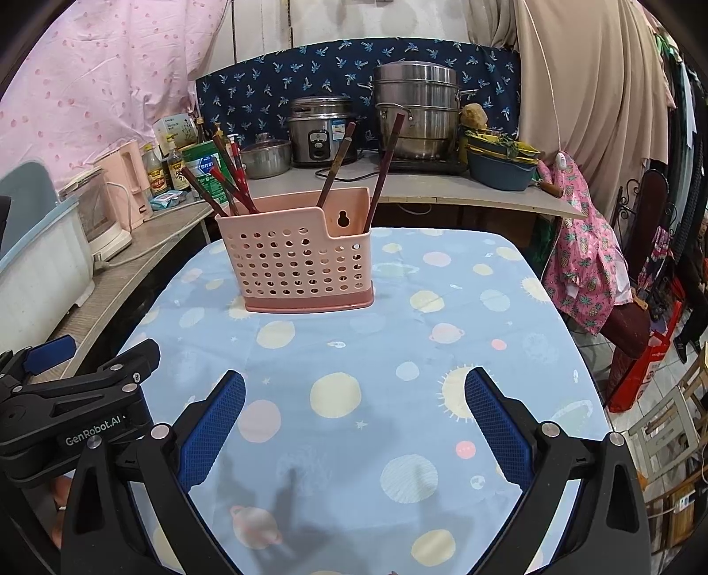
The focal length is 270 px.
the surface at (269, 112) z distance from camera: 97.3 cm
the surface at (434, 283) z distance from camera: 39.6 cm
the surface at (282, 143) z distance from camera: 80.7 cm
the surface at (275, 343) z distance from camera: 32.7 cm
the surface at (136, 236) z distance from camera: 51.7 cm
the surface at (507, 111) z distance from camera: 78.8 cm
